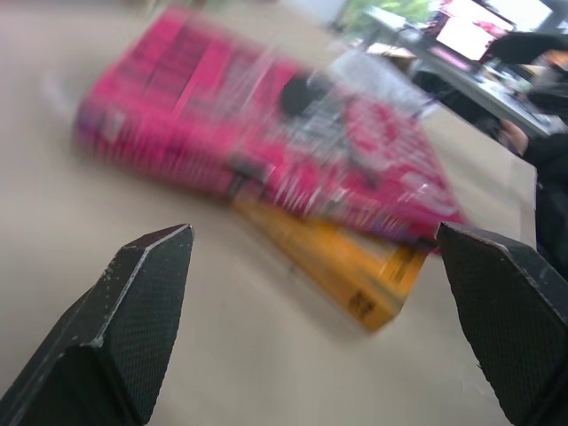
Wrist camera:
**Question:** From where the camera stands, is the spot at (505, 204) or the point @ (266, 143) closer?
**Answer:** The point @ (266, 143) is nearer the lens.

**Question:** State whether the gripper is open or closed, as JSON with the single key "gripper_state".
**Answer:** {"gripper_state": "open"}

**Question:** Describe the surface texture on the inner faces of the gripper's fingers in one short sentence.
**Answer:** They have a fine, dark, mesh-like texture.

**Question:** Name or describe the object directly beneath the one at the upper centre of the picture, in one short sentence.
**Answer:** It is a yellow-orange box-shaped object.

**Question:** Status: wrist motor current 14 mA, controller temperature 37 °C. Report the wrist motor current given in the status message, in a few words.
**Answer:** 14 mA

